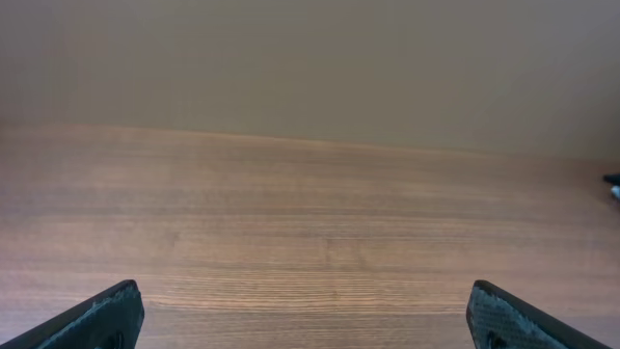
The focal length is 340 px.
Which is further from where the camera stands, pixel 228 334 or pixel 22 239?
pixel 22 239

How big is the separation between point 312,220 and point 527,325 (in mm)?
349

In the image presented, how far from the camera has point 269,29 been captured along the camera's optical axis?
1.715ft

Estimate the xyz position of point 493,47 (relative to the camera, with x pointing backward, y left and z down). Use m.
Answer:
(-0.565, -0.308, -0.214)

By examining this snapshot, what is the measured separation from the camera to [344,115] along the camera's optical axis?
1.996ft

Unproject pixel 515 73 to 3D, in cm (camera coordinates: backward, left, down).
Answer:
(-59.3, -36.2, -17.8)

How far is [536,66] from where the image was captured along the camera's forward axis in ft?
1.938

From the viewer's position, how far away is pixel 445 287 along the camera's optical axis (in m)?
0.344

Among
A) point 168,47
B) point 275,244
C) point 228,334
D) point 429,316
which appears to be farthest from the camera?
point 168,47

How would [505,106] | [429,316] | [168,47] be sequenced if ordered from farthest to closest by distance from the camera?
[505,106] → [168,47] → [429,316]

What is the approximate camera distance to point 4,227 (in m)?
0.341

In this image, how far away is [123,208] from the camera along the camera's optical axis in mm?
392

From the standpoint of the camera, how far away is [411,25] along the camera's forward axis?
21.14 inches

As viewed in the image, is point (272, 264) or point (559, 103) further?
point (559, 103)

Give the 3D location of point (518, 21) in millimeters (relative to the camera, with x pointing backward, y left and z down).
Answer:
(-546, -339, -249)

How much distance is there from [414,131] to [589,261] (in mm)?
329

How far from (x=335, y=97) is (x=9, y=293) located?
49.0cm

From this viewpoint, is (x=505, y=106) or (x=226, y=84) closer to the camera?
(x=226, y=84)

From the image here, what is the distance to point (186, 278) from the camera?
312 millimetres

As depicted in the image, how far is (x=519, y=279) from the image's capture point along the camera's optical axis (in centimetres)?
36.5

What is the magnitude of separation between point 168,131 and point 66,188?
0.209m

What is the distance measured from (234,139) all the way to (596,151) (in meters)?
0.738

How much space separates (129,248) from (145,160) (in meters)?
0.195
